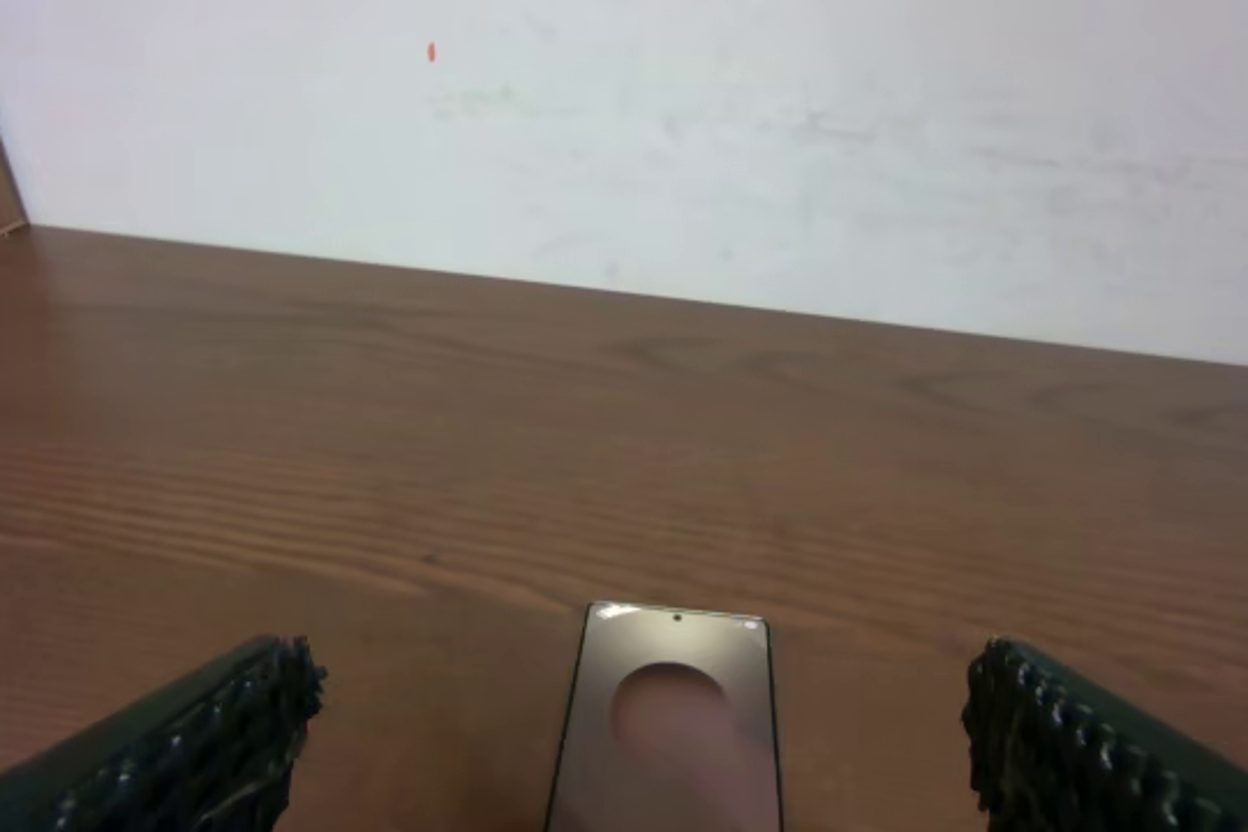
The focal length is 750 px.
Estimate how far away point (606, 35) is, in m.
0.516
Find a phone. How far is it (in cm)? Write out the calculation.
Position in the image: (666, 761)
Endpoints: (567, 717), (773, 717)
Apparent span = 773 - 567 = 206 px
Actual span ≈ 7.7 cm
Depth = focal length × actual span / apparent span = 750 × 7.7 / 206 = 28.0 cm
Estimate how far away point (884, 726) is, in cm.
28.5
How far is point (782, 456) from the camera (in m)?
0.435
